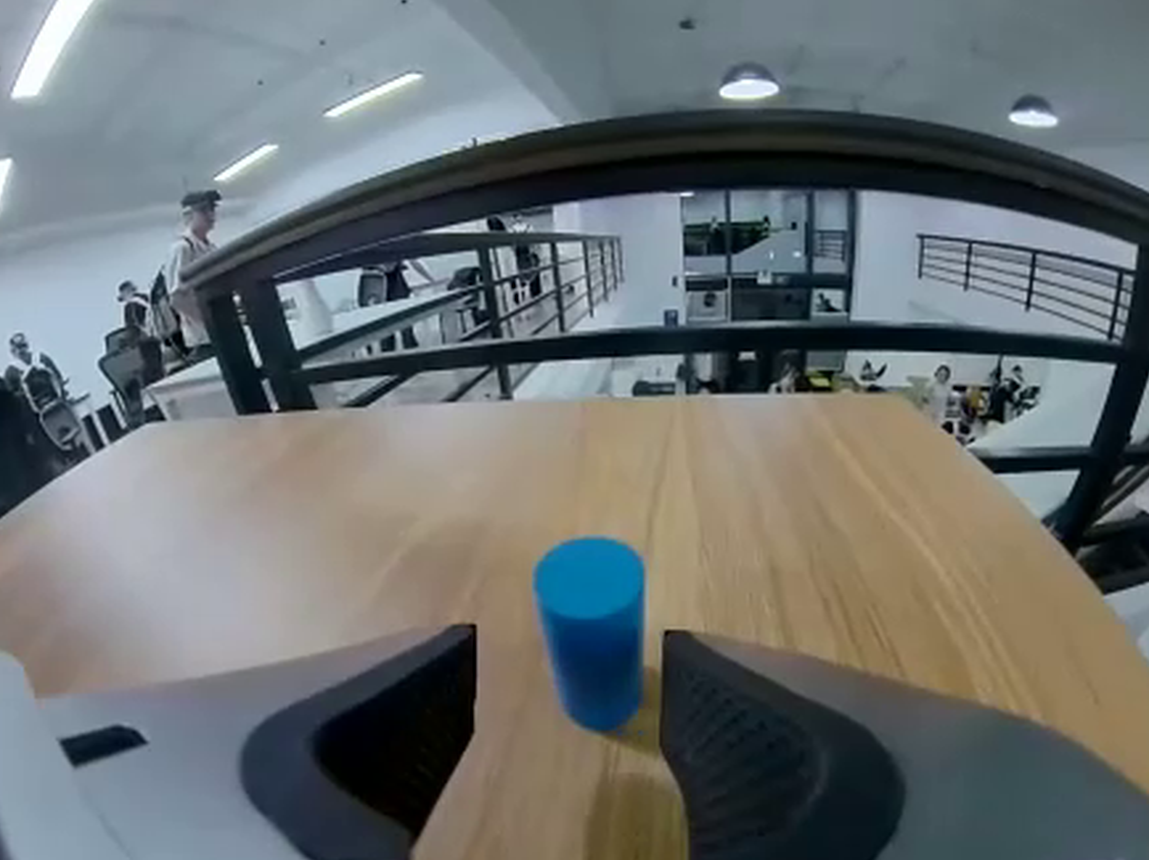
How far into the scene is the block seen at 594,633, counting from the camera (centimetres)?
9.5
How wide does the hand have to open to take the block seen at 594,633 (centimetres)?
2.6
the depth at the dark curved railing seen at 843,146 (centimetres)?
29.9
